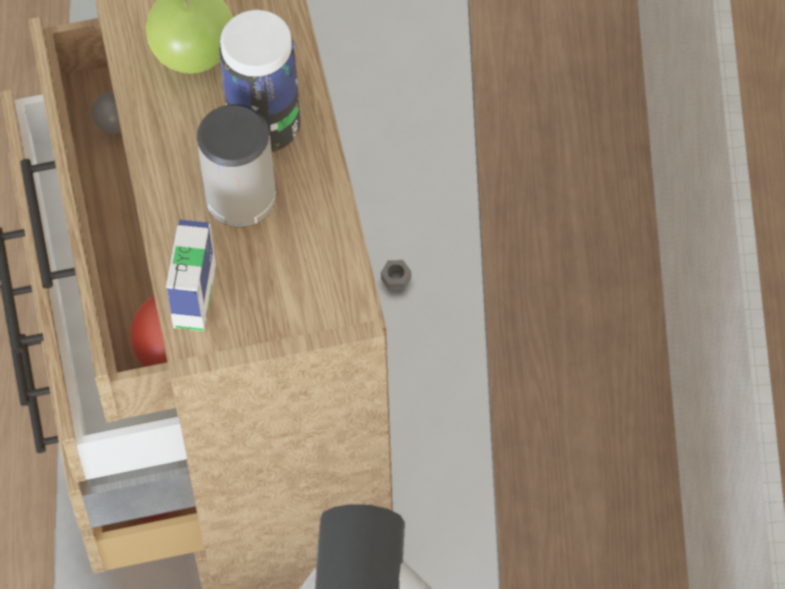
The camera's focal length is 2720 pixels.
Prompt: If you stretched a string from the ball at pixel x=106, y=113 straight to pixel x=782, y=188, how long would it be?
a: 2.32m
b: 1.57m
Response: b

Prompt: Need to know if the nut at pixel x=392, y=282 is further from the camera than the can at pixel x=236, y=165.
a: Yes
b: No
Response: a

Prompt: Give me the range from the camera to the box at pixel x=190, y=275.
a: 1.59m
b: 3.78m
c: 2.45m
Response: c

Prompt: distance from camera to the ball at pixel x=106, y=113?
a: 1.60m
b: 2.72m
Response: b

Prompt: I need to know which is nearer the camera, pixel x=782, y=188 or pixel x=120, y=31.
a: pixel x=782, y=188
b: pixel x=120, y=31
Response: b

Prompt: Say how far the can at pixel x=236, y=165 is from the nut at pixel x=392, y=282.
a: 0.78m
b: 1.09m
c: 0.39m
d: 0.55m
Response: a

